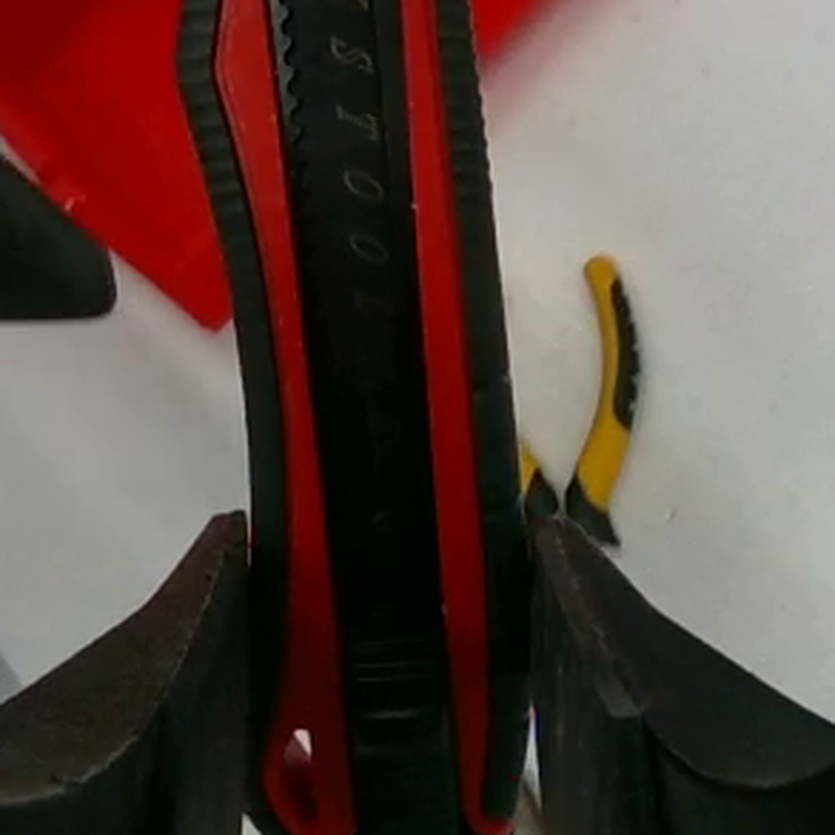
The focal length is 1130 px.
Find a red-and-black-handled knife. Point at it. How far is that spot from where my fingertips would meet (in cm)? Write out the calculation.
Where the fingertips would meet: at (392, 549), depth ≈ 14.9 cm
Red-and-black-handled knife: at (326, 44), depth ≈ 11.9 cm
Ahead = object depth - fingertip depth = 11.9 - 14.9 = -3.0 cm
Right of the fingertips ≈ -0.7 cm
Down from the fingertips ≈ -5.8 cm
Distance = sqrt(ahead^2 + right^2 + down^2) = sqrt((-3.0)^2 + (-0.7)^2 + (-5.8)^2) = 6.6 cm
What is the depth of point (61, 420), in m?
0.432
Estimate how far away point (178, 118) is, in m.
0.449
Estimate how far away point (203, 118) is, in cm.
12.1
